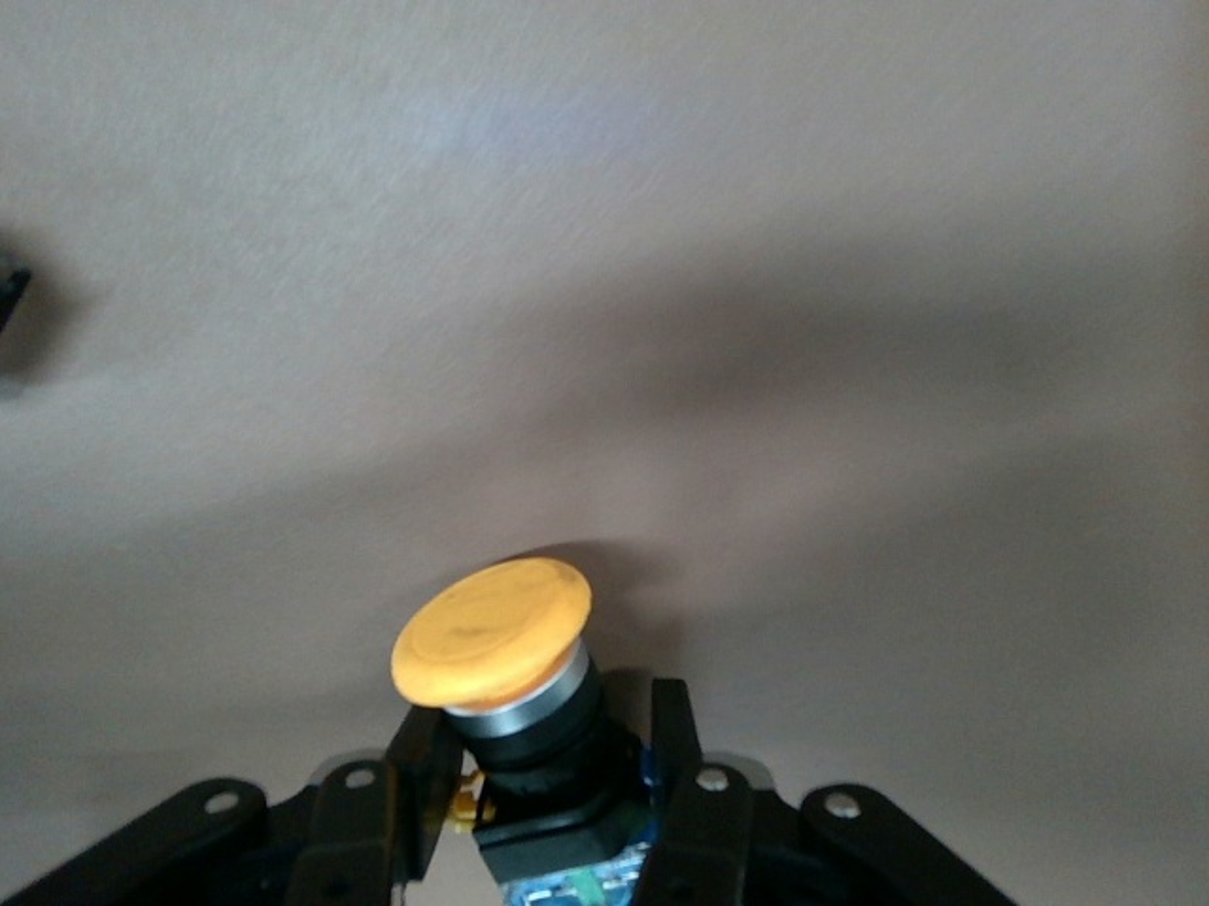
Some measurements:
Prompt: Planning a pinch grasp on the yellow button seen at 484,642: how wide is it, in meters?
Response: 0.039

